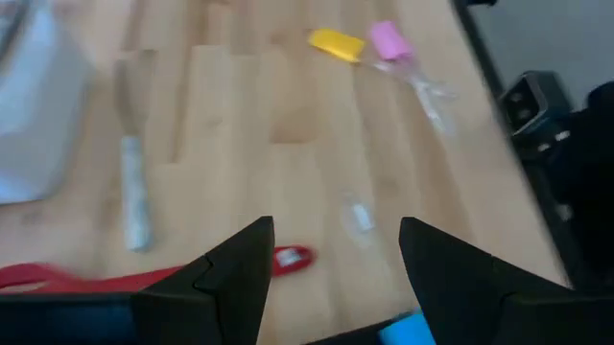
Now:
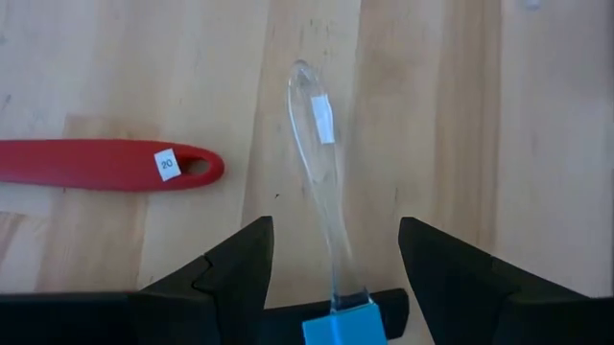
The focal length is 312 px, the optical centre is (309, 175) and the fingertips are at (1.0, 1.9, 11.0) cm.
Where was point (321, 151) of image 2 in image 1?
[363, 235]
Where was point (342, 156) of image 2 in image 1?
[375, 235]
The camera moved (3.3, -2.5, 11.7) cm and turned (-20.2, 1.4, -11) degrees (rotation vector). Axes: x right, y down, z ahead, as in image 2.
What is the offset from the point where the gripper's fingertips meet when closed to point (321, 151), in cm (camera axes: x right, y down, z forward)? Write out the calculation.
Match in image 1: (363, 235)
Lens distortion: small
Without the rotation = (363, 235) rotated by (20.2, -1.4, 11) degrees = (353, 133)
Parallax in x = 353 - 321 = 32 px
Pixels from centre = 353 - 309 = 44 px
Depth = (focal length * move right - pixels from centre * move ahead) / parallax = (312 * 3.3 - 44 * 11.7) / 32 = (1029.6 - 514.8) / 32 = 514.8 / 32 = 16.1 cm
Right of the camera = (x - centre x) * depth / focal length = (321 - 309) * 16.1 / 312 = 0.6 cm
Down from the camera = (y - centre y) * depth / focal length = (151 - 175) * 16.1 / 312 = -1.2 cm
From the fingertips = (right, down, depth) - fingertips = (0.6, -1.2, 16.1) - (1.0, 1.9, 11.0) = (-0.4, -3.1, 5.1) cm
Would the fingertips close on that exact spot? no
